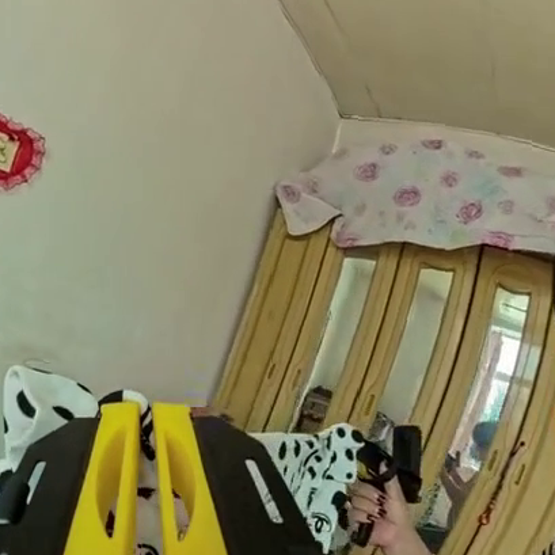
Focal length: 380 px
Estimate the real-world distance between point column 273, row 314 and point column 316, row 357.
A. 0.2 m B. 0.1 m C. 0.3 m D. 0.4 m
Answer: D. 0.4 m
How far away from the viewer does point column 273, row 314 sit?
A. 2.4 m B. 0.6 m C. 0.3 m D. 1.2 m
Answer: A. 2.4 m
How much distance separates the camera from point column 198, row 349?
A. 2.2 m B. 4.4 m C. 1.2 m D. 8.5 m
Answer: A. 2.2 m
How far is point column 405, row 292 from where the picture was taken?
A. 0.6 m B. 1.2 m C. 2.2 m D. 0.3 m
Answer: C. 2.2 m
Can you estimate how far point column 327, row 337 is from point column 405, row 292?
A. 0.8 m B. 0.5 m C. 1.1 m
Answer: B. 0.5 m
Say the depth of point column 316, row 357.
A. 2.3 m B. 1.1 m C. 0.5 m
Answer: A. 2.3 m
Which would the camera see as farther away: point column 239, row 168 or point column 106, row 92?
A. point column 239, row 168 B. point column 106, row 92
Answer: A. point column 239, row 168
